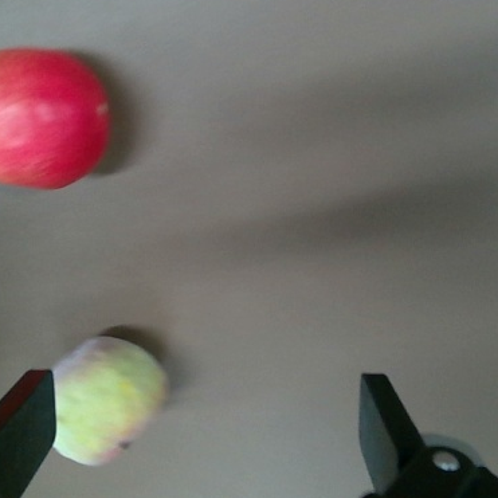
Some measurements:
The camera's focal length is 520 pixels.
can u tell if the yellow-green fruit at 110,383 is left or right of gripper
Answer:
Left.
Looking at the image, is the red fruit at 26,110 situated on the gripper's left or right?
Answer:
Left.
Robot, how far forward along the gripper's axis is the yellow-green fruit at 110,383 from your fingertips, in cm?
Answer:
~14.0 centimeters.
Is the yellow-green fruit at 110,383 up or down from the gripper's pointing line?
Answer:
Down.
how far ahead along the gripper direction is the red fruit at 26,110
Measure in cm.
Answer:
~9.6 centimeters.
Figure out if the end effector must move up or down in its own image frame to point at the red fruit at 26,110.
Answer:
Up.
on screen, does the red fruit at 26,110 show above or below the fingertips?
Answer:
Above.
